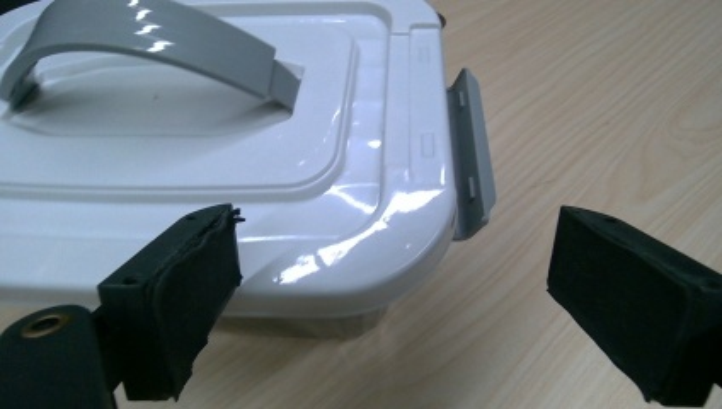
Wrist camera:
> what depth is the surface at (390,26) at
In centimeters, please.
around 19.3 cm
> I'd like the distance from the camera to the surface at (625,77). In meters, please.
around 0.334 m
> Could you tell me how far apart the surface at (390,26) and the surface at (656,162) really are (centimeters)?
around 23.4 cm
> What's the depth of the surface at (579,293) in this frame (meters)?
around 0.083 m
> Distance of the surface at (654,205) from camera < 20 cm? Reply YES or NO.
NO
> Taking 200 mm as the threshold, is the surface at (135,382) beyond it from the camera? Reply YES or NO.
NO
